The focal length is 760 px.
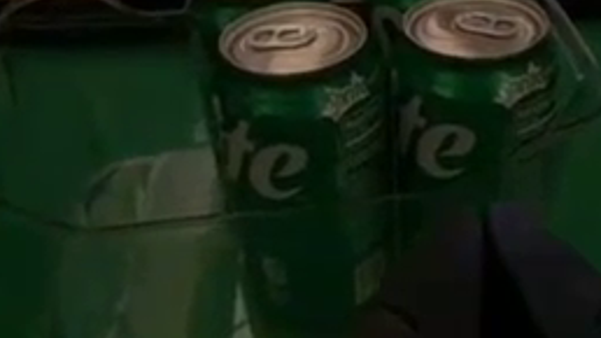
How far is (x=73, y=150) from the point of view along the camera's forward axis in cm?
46.4

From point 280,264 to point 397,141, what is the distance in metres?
0.068

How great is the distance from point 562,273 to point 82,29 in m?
0.541

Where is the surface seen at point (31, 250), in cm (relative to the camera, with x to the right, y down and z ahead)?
(-10.1, 3.0, 30.3)

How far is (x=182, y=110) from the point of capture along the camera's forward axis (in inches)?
19.19

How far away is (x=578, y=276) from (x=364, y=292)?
239 mm

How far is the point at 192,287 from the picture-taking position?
1.188 ft

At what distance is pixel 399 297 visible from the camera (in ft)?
0.246

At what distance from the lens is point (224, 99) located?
275 mm

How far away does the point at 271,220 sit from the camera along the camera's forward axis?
0.951 ft

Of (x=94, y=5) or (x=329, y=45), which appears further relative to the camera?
(x=94, y=5)

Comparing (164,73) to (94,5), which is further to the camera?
(94,5)

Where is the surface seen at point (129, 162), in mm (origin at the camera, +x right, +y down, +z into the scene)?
(-97, -5, 450)

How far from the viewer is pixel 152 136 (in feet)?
1.532

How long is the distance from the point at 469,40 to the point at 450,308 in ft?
0.681

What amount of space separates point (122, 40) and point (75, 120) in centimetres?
10.3

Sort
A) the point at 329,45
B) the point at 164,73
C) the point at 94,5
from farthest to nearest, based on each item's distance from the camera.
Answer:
the point at 94,5, the point at 164,73, the point at 329,45

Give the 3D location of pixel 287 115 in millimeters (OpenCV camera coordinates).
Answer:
(-4, -19, 263)

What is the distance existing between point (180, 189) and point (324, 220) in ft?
0.509

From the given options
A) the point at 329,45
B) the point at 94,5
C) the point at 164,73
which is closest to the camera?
the point at 329,45

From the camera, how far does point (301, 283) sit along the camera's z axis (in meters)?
0.308

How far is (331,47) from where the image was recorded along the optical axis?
271 mm
